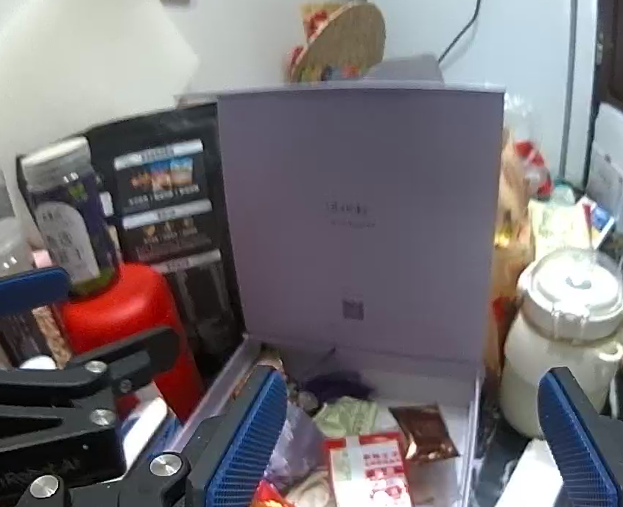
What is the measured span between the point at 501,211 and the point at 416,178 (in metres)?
0.066

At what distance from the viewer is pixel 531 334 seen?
0.304m

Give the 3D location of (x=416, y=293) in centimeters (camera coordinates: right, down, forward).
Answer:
(8.3, 3.2, 35.3)

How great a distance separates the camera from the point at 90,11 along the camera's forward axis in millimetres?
437

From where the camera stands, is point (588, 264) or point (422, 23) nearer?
point (588, 264)

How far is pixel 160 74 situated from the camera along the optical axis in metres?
0.552

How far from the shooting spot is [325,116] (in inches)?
12.61

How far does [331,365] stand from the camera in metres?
0.411

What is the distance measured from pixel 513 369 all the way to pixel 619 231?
48.8 centimetres

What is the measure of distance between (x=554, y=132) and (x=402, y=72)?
522mm

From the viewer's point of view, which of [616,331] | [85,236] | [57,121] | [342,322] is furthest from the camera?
[57,121]

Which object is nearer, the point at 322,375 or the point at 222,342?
the point at 322,375

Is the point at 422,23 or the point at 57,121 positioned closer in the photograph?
the point at 57,121

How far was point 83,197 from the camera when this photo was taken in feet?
1.034

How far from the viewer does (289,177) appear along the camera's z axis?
35.3 cm

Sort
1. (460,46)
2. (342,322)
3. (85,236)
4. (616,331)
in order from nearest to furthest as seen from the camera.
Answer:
(616,331)
(85,236)
(342,322)
(460,46)

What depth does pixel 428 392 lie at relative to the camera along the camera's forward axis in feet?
1.276

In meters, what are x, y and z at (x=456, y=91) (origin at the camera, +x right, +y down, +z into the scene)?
(0.093, -0.108, 0.276)

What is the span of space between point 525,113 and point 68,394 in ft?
2.352

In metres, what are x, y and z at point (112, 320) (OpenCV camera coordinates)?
(-0.157, 0.050, 0.326)

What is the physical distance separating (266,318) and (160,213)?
0.138 meters

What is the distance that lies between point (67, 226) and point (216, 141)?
0.155m

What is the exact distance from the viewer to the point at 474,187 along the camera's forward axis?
0.984 ft
